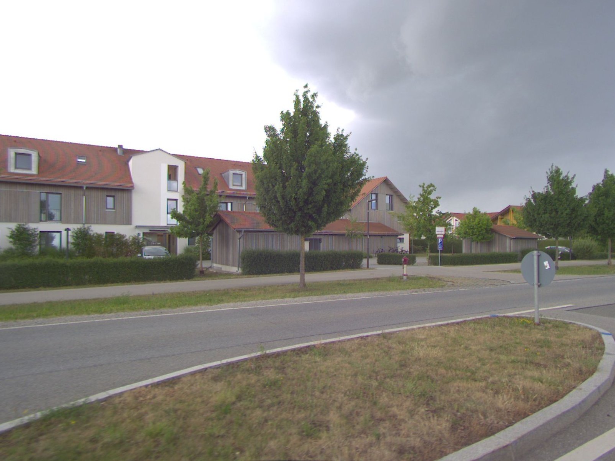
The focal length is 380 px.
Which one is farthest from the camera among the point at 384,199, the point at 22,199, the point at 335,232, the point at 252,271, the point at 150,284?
the point at 384,199

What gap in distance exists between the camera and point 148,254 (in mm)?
17307

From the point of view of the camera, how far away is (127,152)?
31.8 meters

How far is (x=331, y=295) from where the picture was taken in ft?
33.0

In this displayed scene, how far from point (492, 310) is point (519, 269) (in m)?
0.95

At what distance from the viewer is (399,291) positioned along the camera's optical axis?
36.3 feet

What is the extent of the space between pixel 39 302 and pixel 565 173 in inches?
1137

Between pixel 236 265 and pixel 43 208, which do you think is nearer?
pixel 236 265

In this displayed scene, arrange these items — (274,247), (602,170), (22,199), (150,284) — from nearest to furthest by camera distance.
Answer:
(150,284) < (274,247) < (22,199) < (602,170)

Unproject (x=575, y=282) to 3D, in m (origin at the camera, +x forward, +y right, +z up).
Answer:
(13.85, 9.47, -1.78)

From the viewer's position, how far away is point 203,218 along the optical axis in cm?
2105

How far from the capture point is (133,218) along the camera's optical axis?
31.4m

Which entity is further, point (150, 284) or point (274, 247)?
point (274, 247)

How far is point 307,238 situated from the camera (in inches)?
1628

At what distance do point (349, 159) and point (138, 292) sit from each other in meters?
8.52

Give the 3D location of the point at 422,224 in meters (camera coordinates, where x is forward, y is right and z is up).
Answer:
(29.60, 8.85, 0.42)

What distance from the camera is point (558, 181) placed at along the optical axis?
24883 millimetres

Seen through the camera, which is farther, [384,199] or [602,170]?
[384,199]

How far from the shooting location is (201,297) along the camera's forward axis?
35.4 ft

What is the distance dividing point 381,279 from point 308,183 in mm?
6046

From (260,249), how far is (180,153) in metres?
22.5

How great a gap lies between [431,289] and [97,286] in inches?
463

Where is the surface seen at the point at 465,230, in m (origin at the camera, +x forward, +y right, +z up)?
(36.86, 15.02, -0.04)
